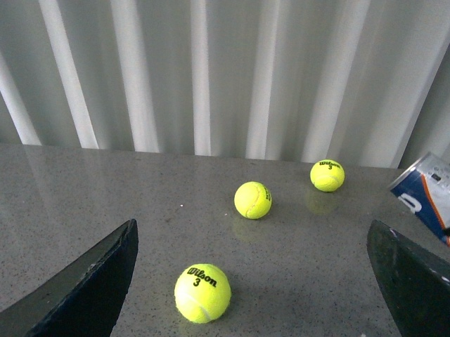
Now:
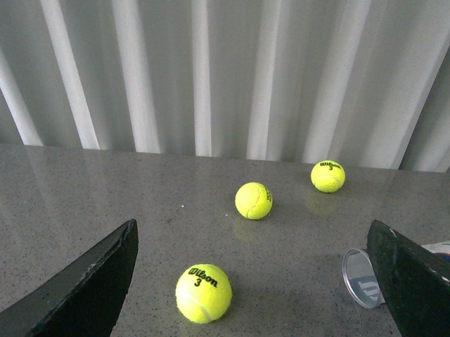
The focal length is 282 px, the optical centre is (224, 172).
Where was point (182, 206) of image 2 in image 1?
[181, 206]
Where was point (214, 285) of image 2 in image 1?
[213, 285]
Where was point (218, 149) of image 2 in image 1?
[217, 148]
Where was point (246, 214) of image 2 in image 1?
[245, 213]
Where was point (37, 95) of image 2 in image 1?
[35, 95]
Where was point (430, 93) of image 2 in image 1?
[430, 92]
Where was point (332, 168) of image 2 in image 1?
[331, 167]
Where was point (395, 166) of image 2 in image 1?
[394, 165]
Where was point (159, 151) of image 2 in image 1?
[158, 150]
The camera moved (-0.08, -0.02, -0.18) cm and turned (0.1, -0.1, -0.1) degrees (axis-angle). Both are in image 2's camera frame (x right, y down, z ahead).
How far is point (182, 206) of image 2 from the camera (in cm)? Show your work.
Same point in image 1: (181, 206)
Lens distortion: small
Corrected for the turn = (181, 206) rotated by (-0.1, 0.1, 0.1) degrees = (181, 206)
Disparity in x = 181 - 182 = -1 px, too small to triangulate
Estimated depth ≈ 54.0 cm
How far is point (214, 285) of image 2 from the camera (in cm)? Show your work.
Same point in image 1: (213, 285)
Lens distortion: small
Corrected for the turn = (213, 285) rotated by (-0.1, 0.1, 0.1) degrees = (213, 286)
Disparity in x = 213 - 214 = -1 px, too small to triangulate
Estimated depth ≈ 32.9 cm
